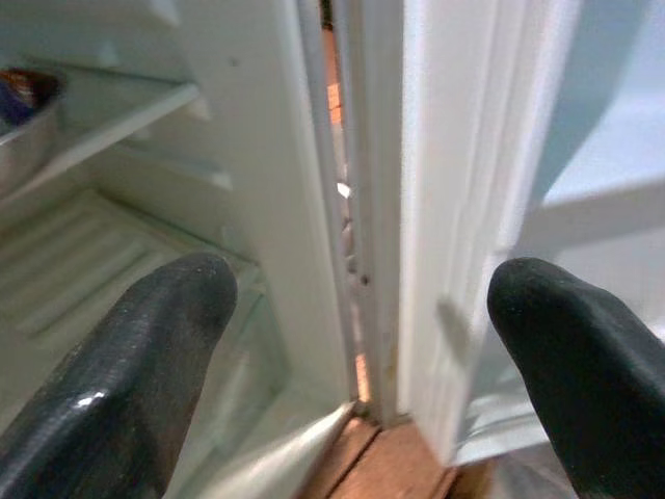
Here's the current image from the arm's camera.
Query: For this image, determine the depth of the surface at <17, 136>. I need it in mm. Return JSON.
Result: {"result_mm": 189}
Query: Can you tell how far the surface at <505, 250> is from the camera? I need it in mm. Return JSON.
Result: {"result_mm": 214}
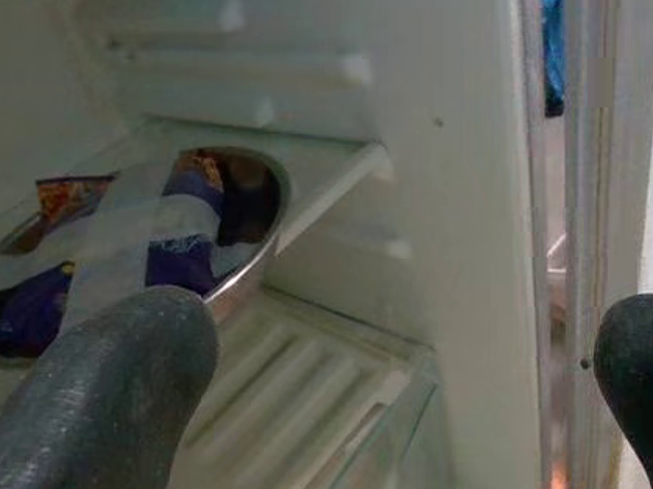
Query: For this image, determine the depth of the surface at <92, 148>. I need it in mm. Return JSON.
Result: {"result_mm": 509}
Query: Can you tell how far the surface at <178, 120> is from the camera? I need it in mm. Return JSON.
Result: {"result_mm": 488}
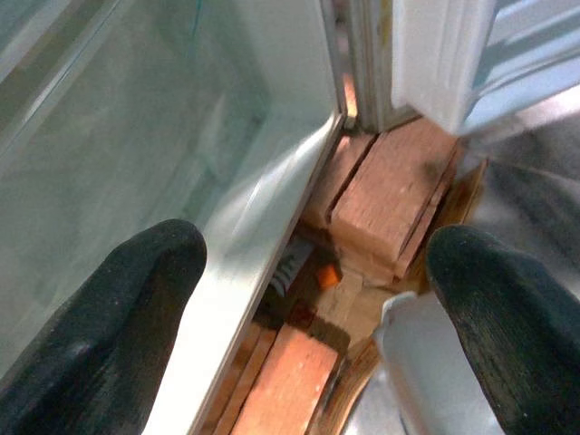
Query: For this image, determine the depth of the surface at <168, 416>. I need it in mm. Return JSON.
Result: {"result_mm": 354}
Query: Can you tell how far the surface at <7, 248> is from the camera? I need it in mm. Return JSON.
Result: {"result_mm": 250}
